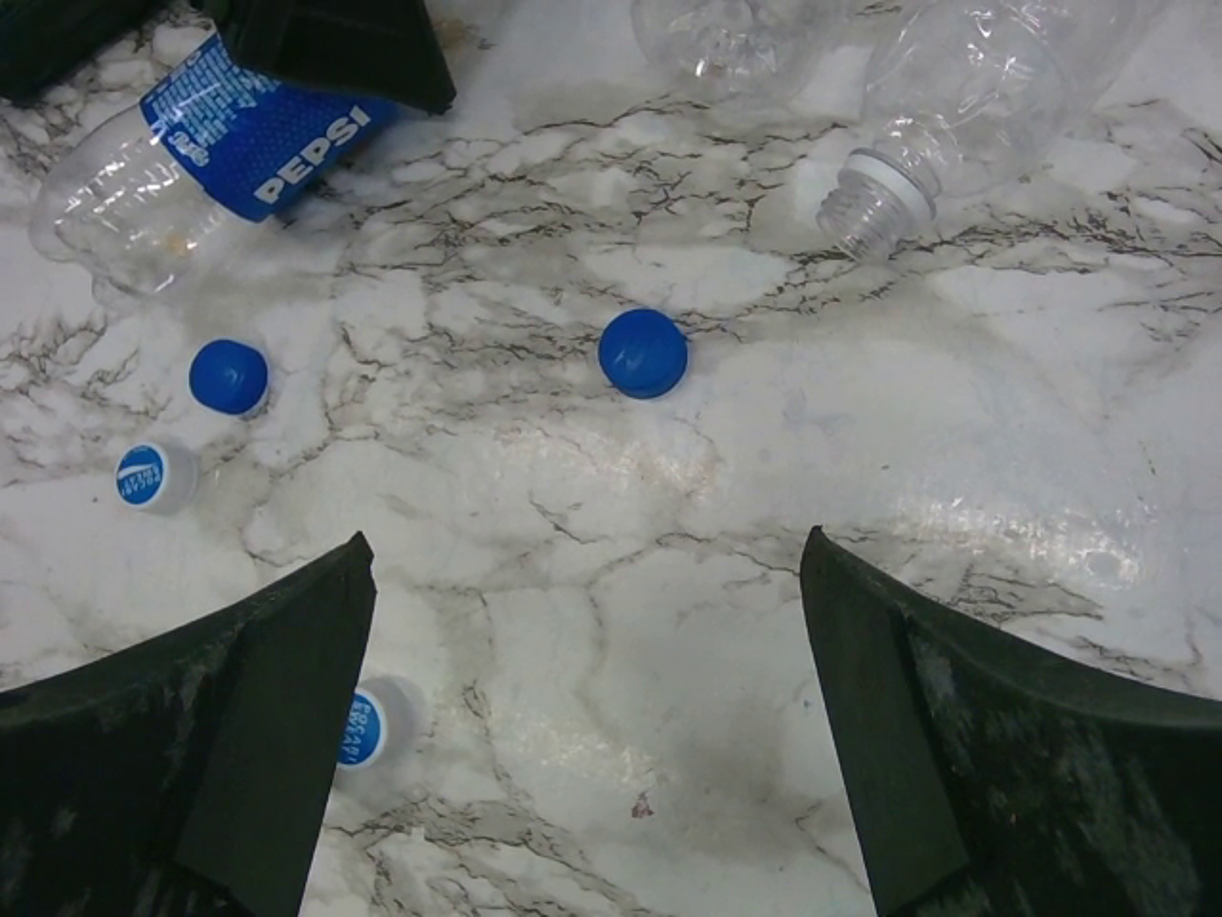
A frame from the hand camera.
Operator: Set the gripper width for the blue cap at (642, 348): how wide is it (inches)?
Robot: 1.1 inches.
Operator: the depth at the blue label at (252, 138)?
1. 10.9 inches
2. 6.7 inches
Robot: 1
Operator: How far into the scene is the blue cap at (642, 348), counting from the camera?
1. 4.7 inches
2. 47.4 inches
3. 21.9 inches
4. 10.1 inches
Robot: 4
